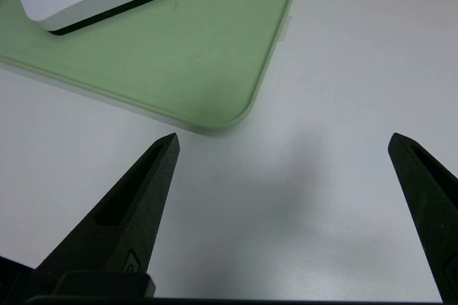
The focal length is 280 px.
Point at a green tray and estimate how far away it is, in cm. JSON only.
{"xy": [173, 57], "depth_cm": 25.1}
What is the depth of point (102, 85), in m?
0.242
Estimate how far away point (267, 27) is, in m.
0.262
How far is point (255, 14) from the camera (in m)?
0.266
